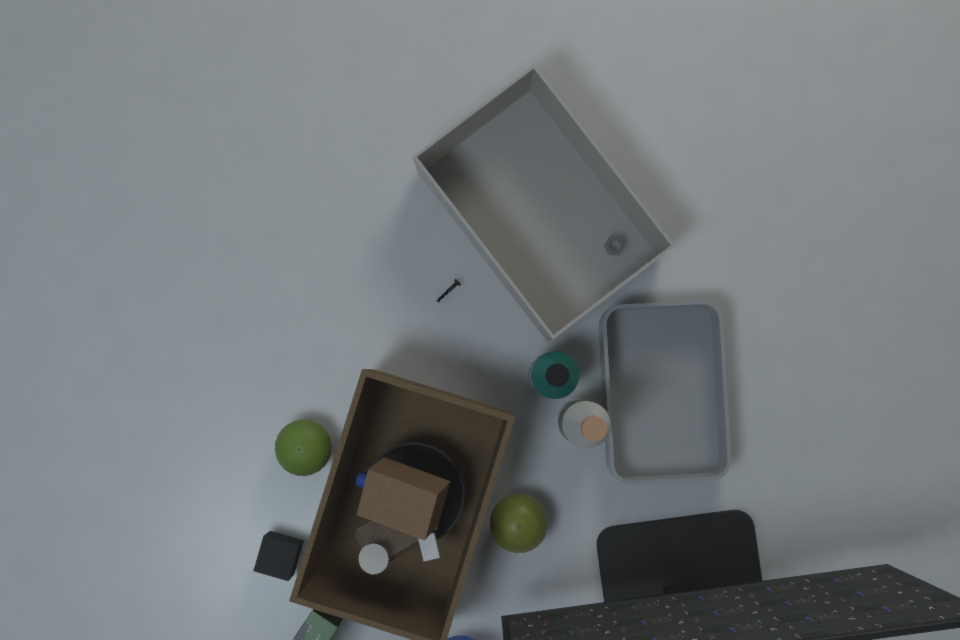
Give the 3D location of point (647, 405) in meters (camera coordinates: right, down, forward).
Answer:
(0.233, 0.119, 1.577)

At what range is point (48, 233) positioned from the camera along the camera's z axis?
159.0cm

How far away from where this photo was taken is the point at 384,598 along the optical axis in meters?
1.54

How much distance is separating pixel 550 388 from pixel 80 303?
2.198ft

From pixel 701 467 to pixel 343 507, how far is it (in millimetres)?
499

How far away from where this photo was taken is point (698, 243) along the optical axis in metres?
1.59

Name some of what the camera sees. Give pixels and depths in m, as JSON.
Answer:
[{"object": "block", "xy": [429, 547], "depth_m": 1.471}, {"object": "bottle", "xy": [554, 375], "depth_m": 1.446}]

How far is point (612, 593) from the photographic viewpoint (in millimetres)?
1558

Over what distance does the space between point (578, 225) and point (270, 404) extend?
0.50 meters

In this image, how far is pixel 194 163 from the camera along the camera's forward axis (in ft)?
5.23

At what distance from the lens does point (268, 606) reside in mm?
1566

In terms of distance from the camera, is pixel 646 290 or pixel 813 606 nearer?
pixel 813 606

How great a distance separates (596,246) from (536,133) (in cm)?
18.0

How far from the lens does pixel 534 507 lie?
1.51m

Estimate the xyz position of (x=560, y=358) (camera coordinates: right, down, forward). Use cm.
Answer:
(10.5, 5.0, 147.6)

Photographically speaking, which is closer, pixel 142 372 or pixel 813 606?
pixel 813 606

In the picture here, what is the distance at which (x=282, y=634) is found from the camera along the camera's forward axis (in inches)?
61.59
